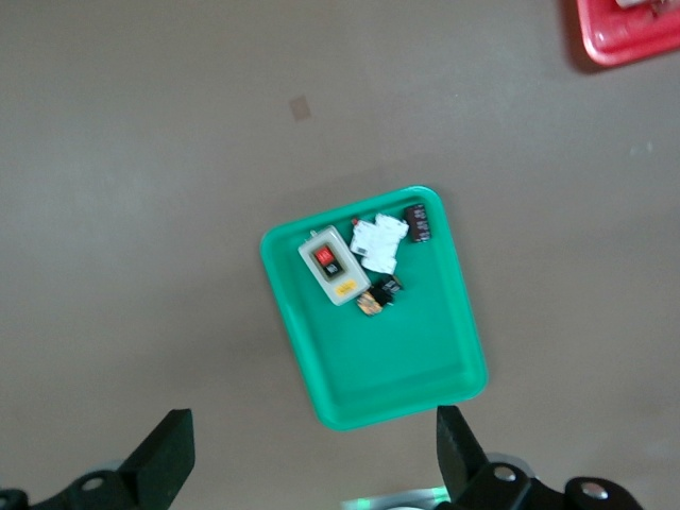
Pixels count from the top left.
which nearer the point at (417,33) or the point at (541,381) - the point at (417,33)
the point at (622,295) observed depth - 607 mm
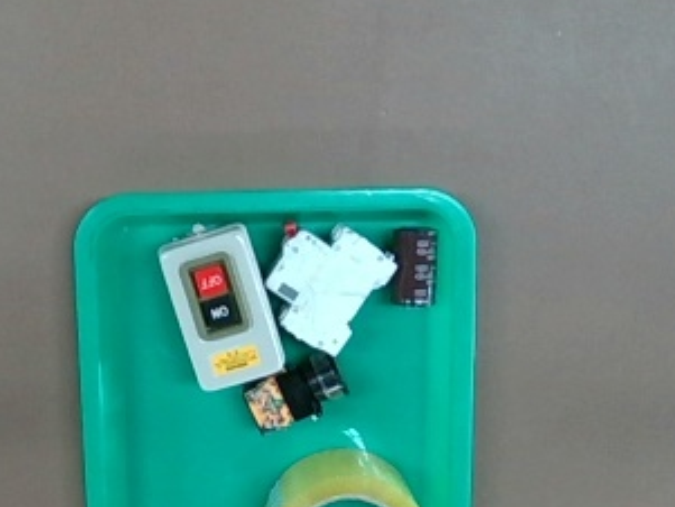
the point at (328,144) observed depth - 590 mm
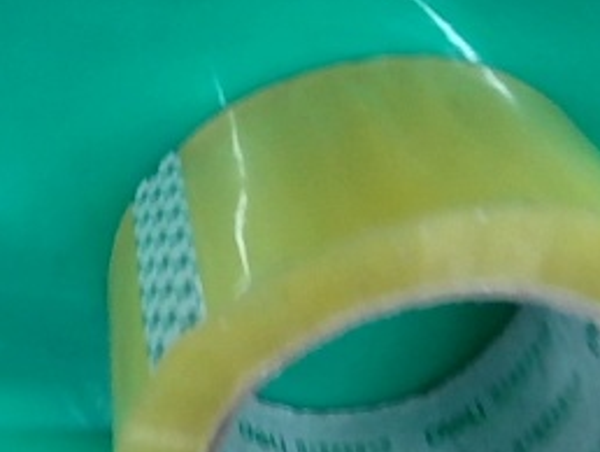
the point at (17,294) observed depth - 180 mm
